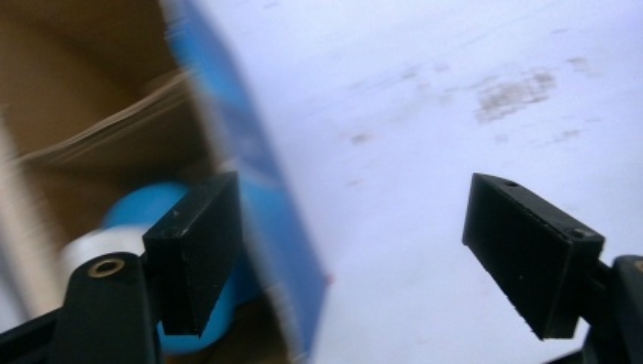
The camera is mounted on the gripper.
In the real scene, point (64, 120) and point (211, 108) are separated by 11.6cm, point to point.
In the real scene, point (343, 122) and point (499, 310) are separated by 22.8cm, point to point.
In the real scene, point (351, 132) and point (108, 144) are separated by 19.7cm, point to point.
